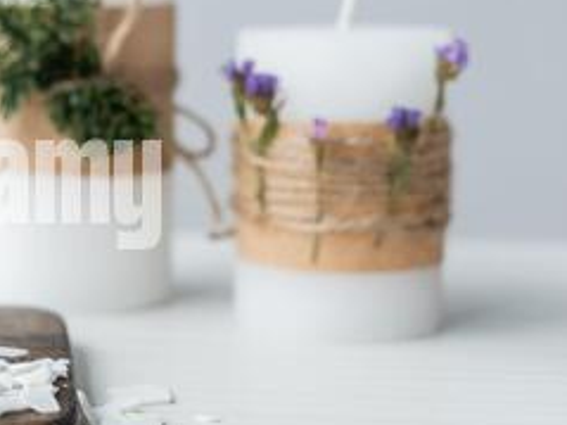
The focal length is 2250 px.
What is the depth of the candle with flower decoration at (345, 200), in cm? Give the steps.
Edge pixels: (345, 23), (345, 341)
Actual size ≈ 10.6 cm
Size in pixels = 341 - 23 = 318 px
Distance from the camera = focal length · actual size / size in pixels = 2250 · 10.6 / 318 = 75.0 cm
